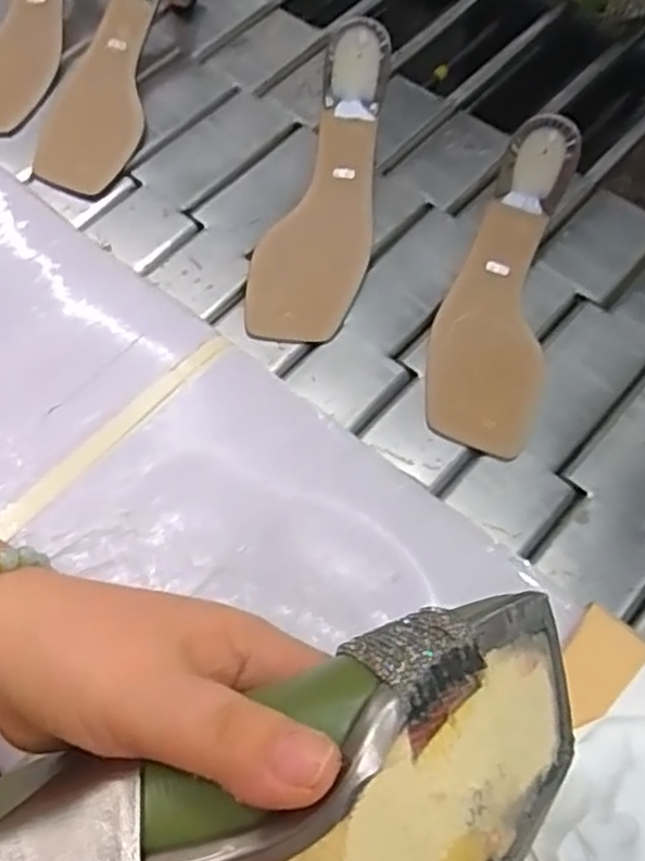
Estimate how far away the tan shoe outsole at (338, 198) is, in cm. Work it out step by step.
Edge pixels: (381, 24), (268, 341)
Physical size ≈ 23.7 cm
Size in the image = √((381 - 268)² + (341 - 24)²) = 337 px
Focal length ≈ 730 px
Distance = focal length · physical size / size in the image = 730 · 23.7 / 337 = 51.3 cm
